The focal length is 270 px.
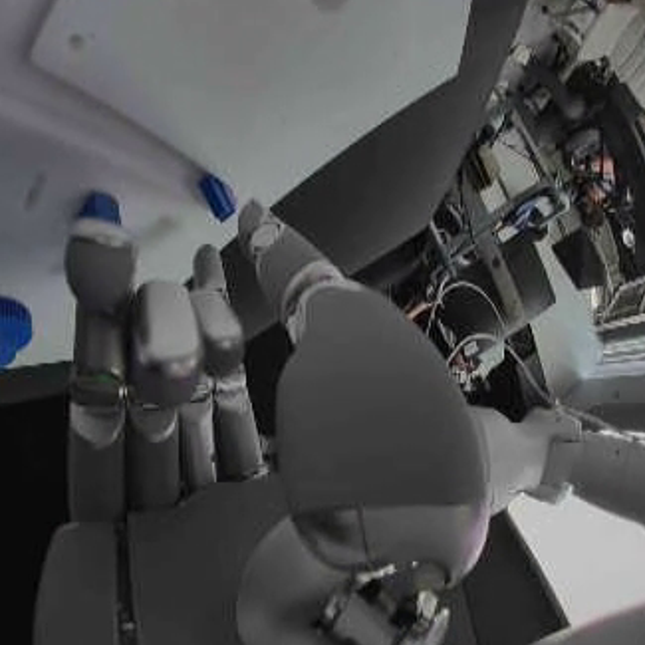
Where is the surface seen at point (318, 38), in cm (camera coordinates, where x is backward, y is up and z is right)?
(-8.2, 8.7, 0.3)

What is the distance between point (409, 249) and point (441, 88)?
50.40 inches

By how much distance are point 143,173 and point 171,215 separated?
3.5 centimetres

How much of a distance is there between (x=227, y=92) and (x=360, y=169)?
0.144 meters

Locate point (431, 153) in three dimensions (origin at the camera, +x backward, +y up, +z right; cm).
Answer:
(-24.5, 13.4, 11.6)

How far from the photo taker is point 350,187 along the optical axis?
0.228 meters

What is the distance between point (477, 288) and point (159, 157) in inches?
47.69

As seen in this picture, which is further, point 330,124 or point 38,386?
point 38,386

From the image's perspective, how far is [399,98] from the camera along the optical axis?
14.4cm

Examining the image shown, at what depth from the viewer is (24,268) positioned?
0.079 metres

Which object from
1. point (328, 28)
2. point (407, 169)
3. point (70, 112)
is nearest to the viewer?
point (70, 112)

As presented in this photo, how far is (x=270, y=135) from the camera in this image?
0.392ft

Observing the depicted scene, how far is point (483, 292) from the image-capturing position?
1.044m

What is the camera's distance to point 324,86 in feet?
0.354

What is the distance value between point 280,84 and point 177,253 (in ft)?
0.376

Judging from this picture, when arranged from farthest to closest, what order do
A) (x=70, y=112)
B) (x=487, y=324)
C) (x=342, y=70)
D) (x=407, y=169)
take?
(x=487, y=324)
(x=407, y=169)
(x=342, y=70)
(x=70, y=112)

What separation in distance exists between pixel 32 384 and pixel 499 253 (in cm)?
137.3

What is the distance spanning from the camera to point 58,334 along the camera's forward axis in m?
0.147

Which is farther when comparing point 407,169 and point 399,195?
point 399,195

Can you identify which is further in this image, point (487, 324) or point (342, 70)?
point (487, 324)

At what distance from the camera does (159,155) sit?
0.089m

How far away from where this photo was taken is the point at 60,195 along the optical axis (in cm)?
6.5

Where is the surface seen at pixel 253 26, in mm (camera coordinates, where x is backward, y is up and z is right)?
(-65, 78, -18)
